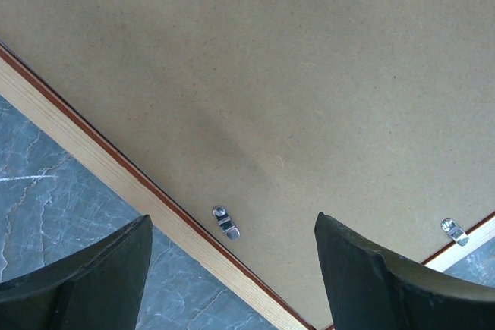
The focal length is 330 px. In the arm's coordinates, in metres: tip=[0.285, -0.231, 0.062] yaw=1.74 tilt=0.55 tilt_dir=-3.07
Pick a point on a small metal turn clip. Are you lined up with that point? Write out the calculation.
Small metal turn clip: pixel (223, 220)
Spot straight below the gripper: (231, 191)
Gap right in the picture ≈ -0.004 m
Gap up in the picture ≈ -0.018 m
Picture right, in the arm's axes = (cos(yaw), sin(yaw)) = (cos(1.74), sin(1.74)) = (-0.168, 0.986)
Picture up, in the arm's axes = (-sin(yaw), cos(yaw)) = (-0.986, -0.168)
Move = gap right × picture right + gap up × picture up = -0.004 × (-0.168, 0.986) + (-0.018) × (-0.986, -0.168) = (0.018, -0.001) m
New position = tip + move = (0.285, -0.231) + (0.018, -0.001) = (0.303, -0.232) m
Length of the move = √(0.018² + (-0.001)²) = 0.018 m
Lined up (within 0.02 m)? 0.018 < 0.02, so yes
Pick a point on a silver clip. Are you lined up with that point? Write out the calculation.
Silver clip: pixel (455, 233)
Spot straight below the gripper: (231, 191)
Gap right in the picture ≈ 0.145 m
Gap up in the picture ≈ -0.033 m
Picture right, in the arm's axes = (cos(yaw), sin(yaw)) = (cos(1.74), sin(1.74)) = (-0.168, 0.986)
Picture up, in the arm's axes = (-sin(yaw), cos(yaw)) = (-0.986, -0.168)
Move = gap right × picture right + gap up × picture up = 0.145 × (-0.168, 0.986) + (-0.033) × (-0.986, -0.168) = (0.008, 0.149) m
New position = tip + move = (0.285, -0.231) + (0.008, 0.149) = (0.293, -0.082) m
Length of the move = √(0.008² + 0.149²) = 0.149 m
Lined up (within 0.02 m)? 0.149 ≥ 0.02, so no
